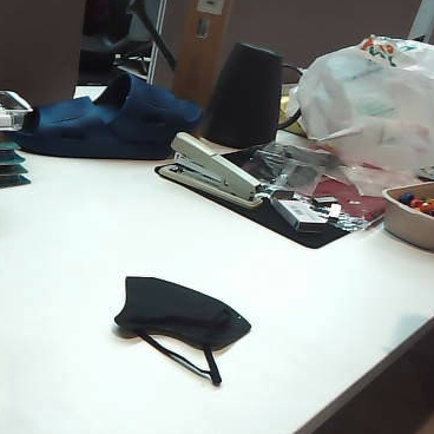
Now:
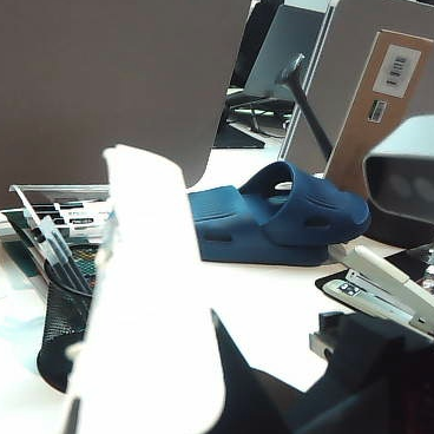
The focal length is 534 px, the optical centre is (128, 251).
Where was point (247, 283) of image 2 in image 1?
[95, 170]
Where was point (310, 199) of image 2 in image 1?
[147, 101]
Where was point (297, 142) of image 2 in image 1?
[157, 68]
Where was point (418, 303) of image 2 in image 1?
[221, 170]
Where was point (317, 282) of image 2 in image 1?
[156, 168]
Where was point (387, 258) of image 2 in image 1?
[223, 155]
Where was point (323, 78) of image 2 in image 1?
[172, 10]
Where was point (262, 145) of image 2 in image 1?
hidden
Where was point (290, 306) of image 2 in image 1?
[128, 182]
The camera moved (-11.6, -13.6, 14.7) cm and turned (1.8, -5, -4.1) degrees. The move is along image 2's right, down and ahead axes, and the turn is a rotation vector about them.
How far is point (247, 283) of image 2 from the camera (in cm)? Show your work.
Same point in image 1: (95, 170)
Lens distortion: small
Without the rotation = (95, 170) rotated by (-1.8, 5, 4.1) degrees = (147, 187)
Parallax in x = 147 - 247 = -100 px
Pixels from centre = 147 - 128 = 19 px
Depth = (focal length * move right - pixels from centre * move ahead) / parallax = (534 * (-11.6) - 19 * 14.7) / (-100) = (-6194.4 - 279.3) / (-100) = -6473.7 / (-100) = 64.7 cm
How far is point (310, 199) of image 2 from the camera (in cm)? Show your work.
Same point in image 1: (147, 101)
Lens distortion: small
Without the rotation = (147, 101) rotated by (-1.8, 5, 4.1) degrees = (204, 121)
Parallax in x = 204 - 310 = -106 px
Pixels from centre = 204 - 128 = 76 px
Depth = (focal length * move right - pixels from centre * move ahead) / parallax = (534 * (-11.6) - 76 * 14.7) / (-106) = (-6194.4 - 1117.2) / (-106) = -7311.6 / (-106) = 69.0 cm
